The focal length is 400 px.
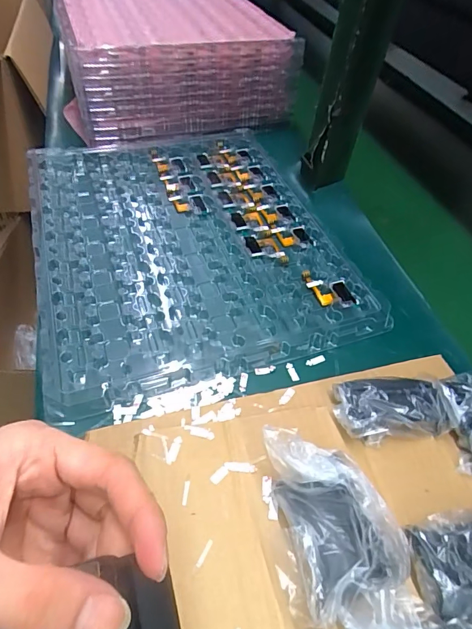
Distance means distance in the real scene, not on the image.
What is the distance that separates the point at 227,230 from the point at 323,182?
0.491 feet

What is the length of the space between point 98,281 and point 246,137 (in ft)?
1.097

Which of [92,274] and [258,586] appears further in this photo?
[92,274]

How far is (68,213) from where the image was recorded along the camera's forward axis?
0.451 metres

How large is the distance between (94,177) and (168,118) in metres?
0.138

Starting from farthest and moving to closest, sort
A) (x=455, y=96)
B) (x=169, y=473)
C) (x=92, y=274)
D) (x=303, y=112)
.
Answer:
(x=455, y=96) > (x=303, y=112) > (x=92, y=274) > (x=169, y=473)

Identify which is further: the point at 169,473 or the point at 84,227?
the point at 84,227

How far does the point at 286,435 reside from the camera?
9.53 inches

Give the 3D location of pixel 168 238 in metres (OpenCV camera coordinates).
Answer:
(-0.072, -0.082, 0.432)

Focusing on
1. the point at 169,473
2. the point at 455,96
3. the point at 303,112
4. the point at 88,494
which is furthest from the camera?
the point at 455,96

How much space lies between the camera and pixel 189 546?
243mm

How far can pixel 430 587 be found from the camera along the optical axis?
226 mm

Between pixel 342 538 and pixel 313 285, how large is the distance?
23.2 cm

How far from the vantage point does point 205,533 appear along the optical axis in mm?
249

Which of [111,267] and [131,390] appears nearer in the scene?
[131,390]

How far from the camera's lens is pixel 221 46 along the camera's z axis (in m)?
0.534

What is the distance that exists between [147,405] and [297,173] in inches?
15.43

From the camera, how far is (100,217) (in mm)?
451

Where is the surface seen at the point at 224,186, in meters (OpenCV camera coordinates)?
(-0.014, -0.159, 0.503)

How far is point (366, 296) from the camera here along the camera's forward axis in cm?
38.9

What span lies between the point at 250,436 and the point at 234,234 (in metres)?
0.233

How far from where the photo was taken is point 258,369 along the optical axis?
0.337 meters

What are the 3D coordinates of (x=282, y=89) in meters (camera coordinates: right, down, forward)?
(0.068, -0.326, 0.583)
